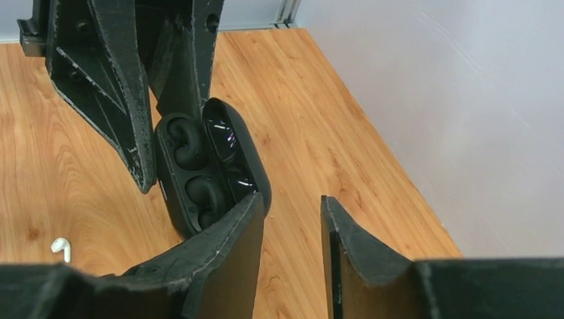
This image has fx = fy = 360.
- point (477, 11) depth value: 0.50 m
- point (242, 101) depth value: 0.67 m
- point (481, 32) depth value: 0.50 m
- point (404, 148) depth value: 0.67 m
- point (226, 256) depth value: 0.09 m
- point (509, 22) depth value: 0.47 m
